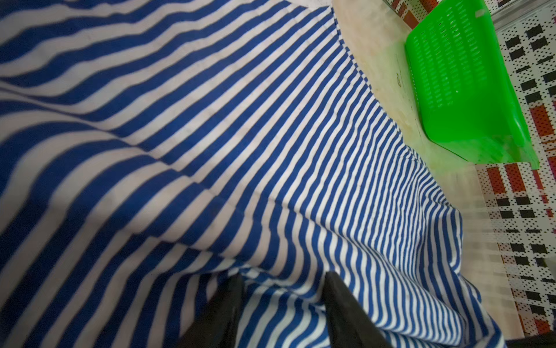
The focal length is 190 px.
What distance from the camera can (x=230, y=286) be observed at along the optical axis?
0.081 meters

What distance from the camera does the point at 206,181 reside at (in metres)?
0.098

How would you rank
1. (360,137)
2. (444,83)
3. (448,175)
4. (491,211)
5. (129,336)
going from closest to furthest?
(129,336) → (360,137) → (444,83) → (448,175) → (491,211)

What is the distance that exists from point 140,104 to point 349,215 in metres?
0.149

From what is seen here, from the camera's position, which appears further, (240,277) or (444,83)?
(444,83)

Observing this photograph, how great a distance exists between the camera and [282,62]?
14.4 cm

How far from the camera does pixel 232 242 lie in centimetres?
8.6

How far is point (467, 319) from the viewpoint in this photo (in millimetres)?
188

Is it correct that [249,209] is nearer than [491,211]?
Yes

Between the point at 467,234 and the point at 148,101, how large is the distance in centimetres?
48.9

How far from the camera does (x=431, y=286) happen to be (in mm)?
197

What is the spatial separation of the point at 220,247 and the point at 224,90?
0.079 meters

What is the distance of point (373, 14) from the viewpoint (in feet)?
0.963

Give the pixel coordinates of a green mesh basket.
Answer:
(469,105)

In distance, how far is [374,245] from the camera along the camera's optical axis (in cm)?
16.8

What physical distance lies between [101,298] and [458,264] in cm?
28.6

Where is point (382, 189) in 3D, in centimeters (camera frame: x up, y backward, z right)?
(-1.6, -19.2, 10.0)

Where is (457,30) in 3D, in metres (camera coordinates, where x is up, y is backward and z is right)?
(0.186, -0.274, 0.248)
